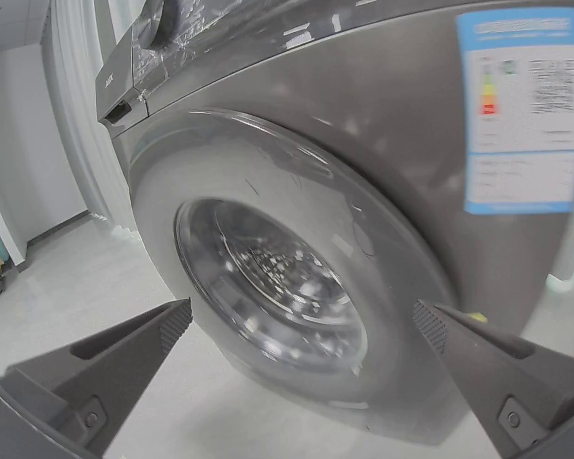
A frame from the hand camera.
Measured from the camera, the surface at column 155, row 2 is 141 mm away.
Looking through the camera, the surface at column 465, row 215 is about 126 mm away.
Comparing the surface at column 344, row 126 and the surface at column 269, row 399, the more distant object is the surface at column 269, row 399.
